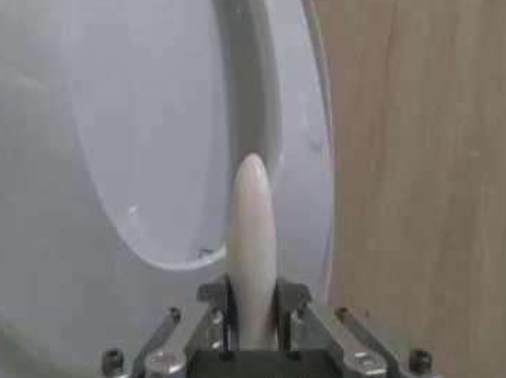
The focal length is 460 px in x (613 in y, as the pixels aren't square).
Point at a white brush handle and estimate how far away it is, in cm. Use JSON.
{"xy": [250, 226], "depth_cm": 18.7}
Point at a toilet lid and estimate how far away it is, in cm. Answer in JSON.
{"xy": [115, 43], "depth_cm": 37.3}
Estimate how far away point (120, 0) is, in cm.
38.2
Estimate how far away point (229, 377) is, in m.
0.128
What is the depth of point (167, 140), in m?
0.407
